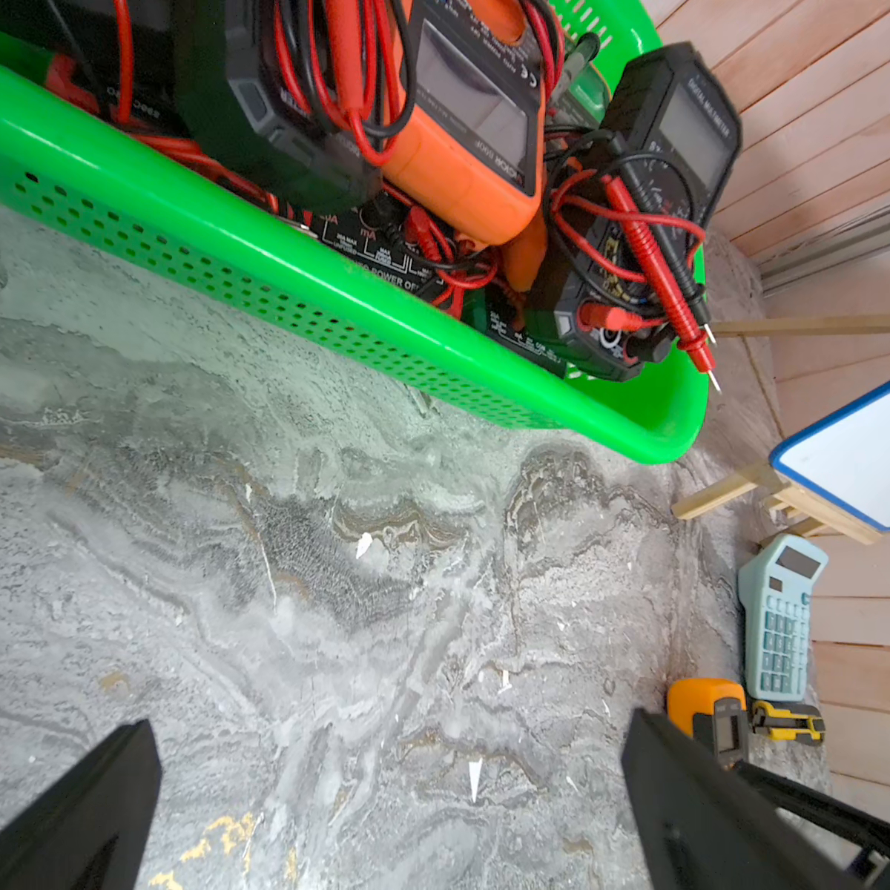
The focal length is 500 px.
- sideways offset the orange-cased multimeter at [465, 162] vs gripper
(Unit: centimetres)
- right 2.6 cm
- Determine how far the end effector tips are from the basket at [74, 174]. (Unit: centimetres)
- approximately 12.7 cm
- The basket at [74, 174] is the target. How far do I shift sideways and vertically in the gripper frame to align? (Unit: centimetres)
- left 6.8 cm and up 9.0 cm
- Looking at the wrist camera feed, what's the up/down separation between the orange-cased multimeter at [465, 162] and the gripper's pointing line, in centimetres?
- up 9.5 cm
